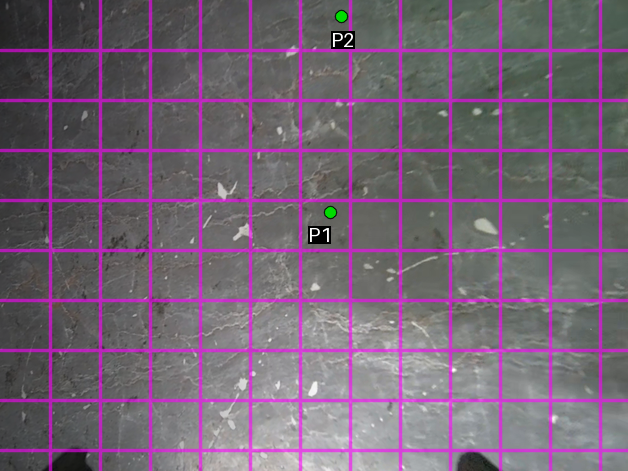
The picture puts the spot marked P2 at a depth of 7 inches.
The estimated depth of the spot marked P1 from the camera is 7 inches.
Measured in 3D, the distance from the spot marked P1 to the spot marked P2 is 3 inches.
